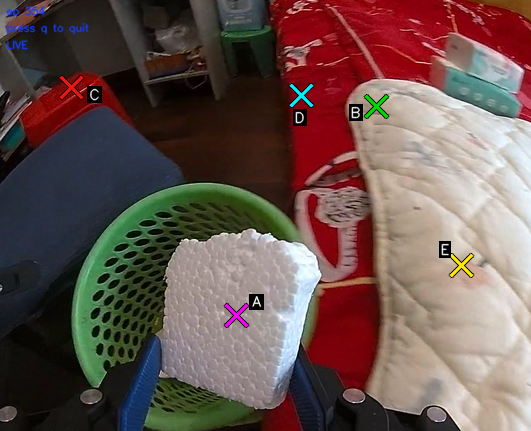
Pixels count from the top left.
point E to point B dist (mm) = 246
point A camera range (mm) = 96
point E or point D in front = point E
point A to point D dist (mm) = 501
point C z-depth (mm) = 697
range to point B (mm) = 350
